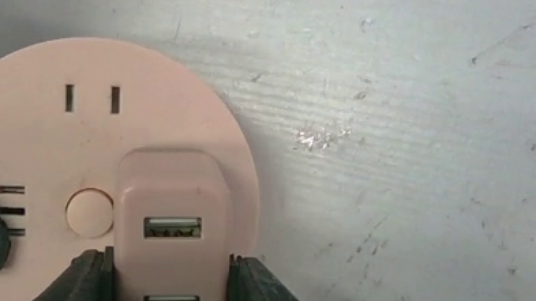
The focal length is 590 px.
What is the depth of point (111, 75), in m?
0.168
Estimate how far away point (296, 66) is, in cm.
20.8
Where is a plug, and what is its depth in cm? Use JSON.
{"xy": [175, 203], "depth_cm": 13.8}
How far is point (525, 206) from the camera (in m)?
0.183
